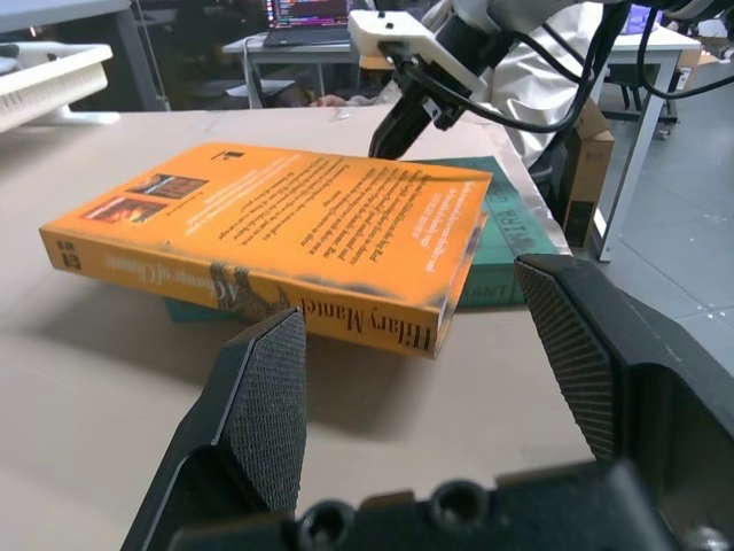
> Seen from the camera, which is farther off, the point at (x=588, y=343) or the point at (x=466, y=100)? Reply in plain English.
The point at (x=466, y=100) is more distant.
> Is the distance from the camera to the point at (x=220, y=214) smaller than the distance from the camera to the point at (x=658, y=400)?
no
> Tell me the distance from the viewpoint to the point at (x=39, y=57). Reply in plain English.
Approximately 0.575m.
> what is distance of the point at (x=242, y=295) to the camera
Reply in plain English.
I'd say 0.212m.
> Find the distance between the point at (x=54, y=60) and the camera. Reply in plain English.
That's 0.576m.
